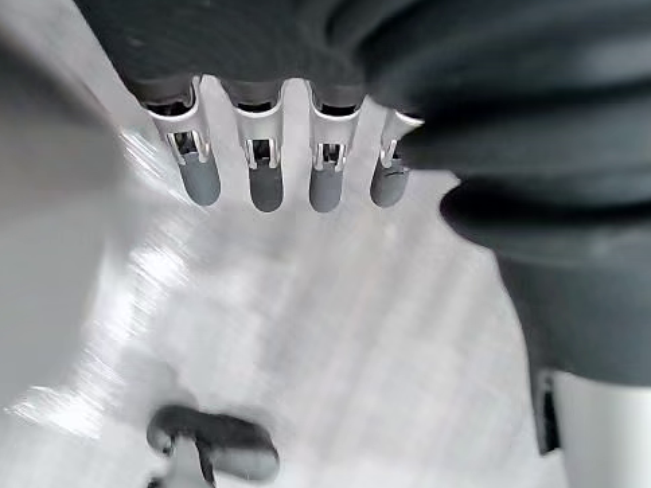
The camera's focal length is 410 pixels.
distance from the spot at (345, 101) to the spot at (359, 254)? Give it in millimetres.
478 millimetres
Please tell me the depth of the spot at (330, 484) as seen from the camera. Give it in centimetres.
61 centimetres
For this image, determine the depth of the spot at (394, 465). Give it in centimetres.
63 centimetres
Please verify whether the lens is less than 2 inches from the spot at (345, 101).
no
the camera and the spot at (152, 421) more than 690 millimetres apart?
no
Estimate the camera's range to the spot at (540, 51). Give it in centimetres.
4 centimetres
